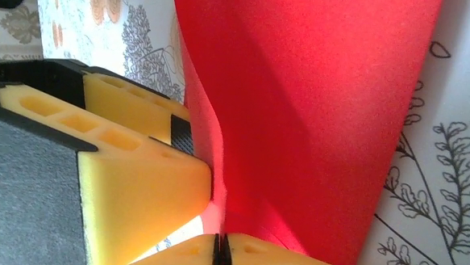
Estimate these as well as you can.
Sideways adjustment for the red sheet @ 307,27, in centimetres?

right 2.2

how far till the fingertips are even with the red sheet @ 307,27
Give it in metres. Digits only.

0.014

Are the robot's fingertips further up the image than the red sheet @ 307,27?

no

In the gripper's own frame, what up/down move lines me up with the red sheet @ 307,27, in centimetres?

up 6.1

